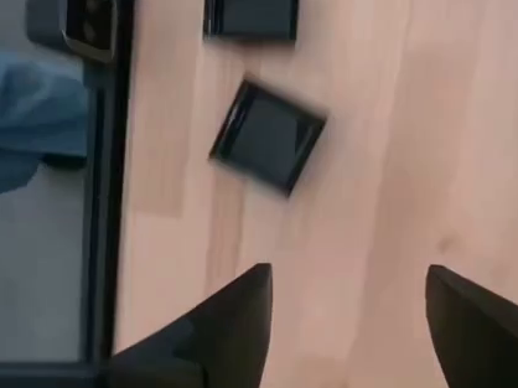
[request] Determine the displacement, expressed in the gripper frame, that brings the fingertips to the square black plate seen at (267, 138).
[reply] left 44 millimetres, up 12 millimetres, forward 185 millimetres
